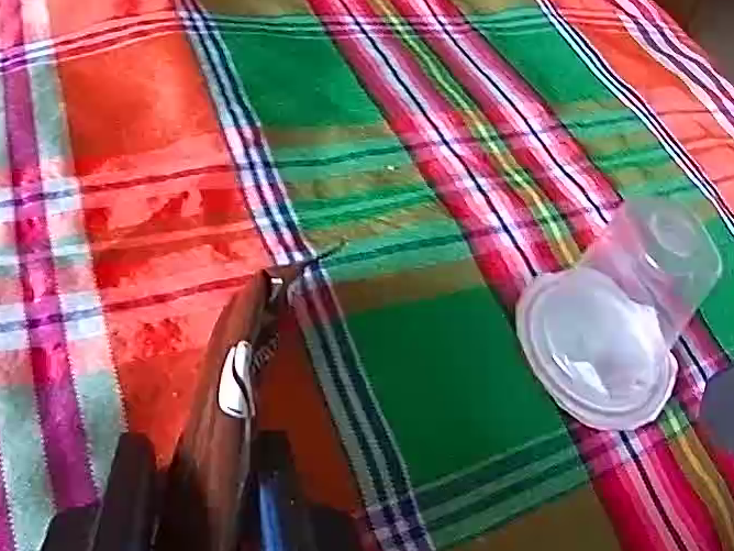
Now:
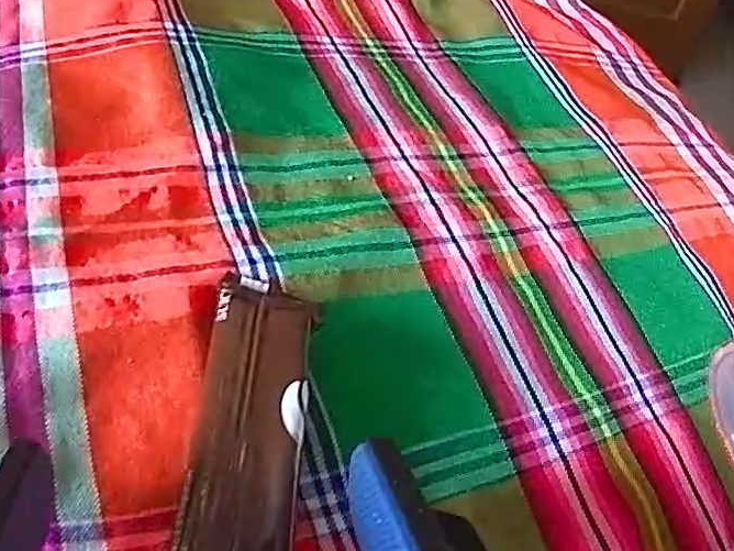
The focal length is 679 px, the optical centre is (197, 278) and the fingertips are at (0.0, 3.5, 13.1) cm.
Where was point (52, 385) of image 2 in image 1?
[93, 427]
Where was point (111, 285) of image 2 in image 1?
[148, 308]
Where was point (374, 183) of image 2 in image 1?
[416, 172]
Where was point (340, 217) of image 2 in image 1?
[385, 212]
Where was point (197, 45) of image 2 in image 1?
[215, 34]
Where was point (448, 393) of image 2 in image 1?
[516, 397]
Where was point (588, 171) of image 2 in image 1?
[630, 144]
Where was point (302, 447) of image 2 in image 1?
[367, 471]
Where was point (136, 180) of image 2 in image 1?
[165, 186]
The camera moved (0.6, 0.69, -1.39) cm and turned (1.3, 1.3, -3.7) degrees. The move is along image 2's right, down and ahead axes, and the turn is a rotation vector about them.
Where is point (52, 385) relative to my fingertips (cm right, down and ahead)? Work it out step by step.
Same point in image 1: (93, 427)
Lens distortion: small
With the camera's turn undone = (93, 427) rotated by (-1.3, -1.3, 3.7) degrees = (67, 436)
Disparity in y = 436 − 385 = 51 px
Pixels from centre = 436 − 278 = 158 px
Depth = (focal length × move down − pixels from centre × move ahead) ÷ disparity = (679 × 0.69 − 158 × (-1.39)) ÷ 51 = (468.51 − (-219.62)) ÷ 51 = 688.13 ÷ 51 = 13.5 cm
Right of the camera = (x − centre x) × depth ÷ focal length = (52 − 197) × 13.5 ÷ 679 = -2.9 cm
Down from the camera = (y − centre y) × depth ÷ focal length = (385 − 278) × 13.5 ÷ 679 = 2.1 cm
Offset = (right, down, depth) − fingertips = (-2.9, 2.1, 13.5) − (0.0, 3.5, 13.1) = (-2.9, -1.4, 0.4) cm
Between the fingers? maybe
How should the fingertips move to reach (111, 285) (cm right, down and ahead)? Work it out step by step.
Same point in image 1: (148, 308)
Lens distortion: small
With the camera's turn undone = (148, 308) rotated by (-1.3, -1.3, 3.7) degrees = (130, 320)
Disparity in y = 320 − 285 = 35 px
Pixels from centre = 320 − 278 = 42 px
Depth = (focal length × move down − pixels from centre × move ahead) ÷ disparity = (679 × 0.69 − 42 × (-1.39)) ÷ 35 = (468.51 − (-58.38)) ÷ 35 = 526.89 ÷ 35 = 15.1 cm
Right of the camera = (x − centre x) × depth ÷ focal length = (111 − 197) × 15.1 ÷ 679 = -1.9 cm
Down from the camera = (y − centre y) × depth ÷ focal length = (285 − 278) × 15.1 ÷ 679 = 0.2 cm
Offset = (right, down, depth) − fingertips = (-1.9, 0.2, 15.1) − (0.0, 3.5, 13.1) = (-1.9, -3.3, 2.0) cm
Between the fingers? no
